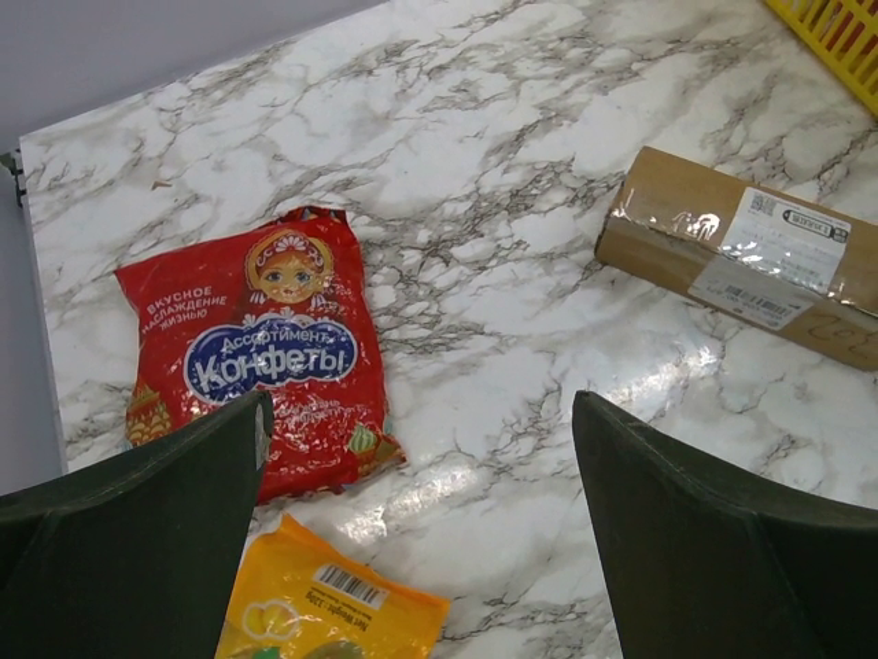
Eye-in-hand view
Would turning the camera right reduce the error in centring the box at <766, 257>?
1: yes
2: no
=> 1
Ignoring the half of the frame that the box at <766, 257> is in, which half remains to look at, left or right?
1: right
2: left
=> 2
